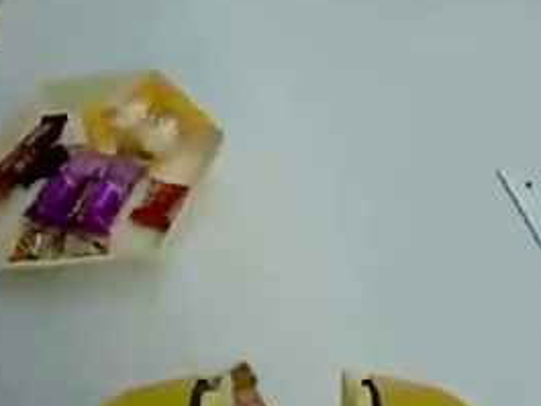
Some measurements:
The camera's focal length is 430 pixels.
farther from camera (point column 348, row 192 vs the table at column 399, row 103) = The table at column 399, row 103.
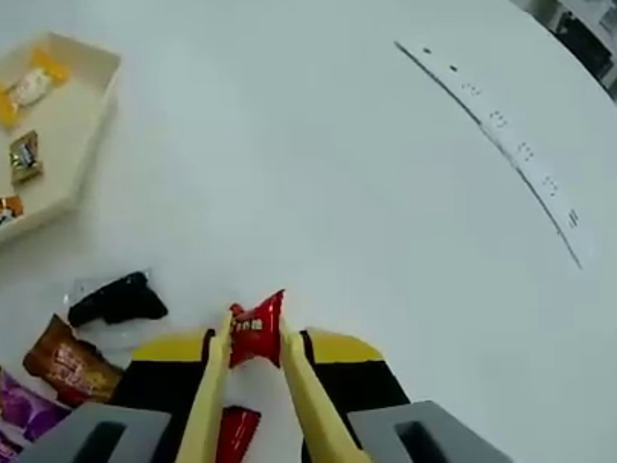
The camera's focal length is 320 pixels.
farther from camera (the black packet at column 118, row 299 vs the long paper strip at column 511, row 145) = The long paper strip.
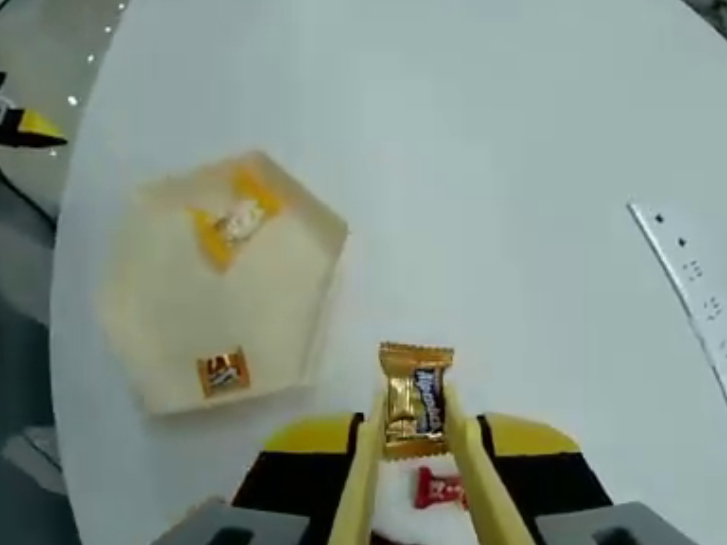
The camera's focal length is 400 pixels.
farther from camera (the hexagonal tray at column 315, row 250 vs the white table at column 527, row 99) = The white table.
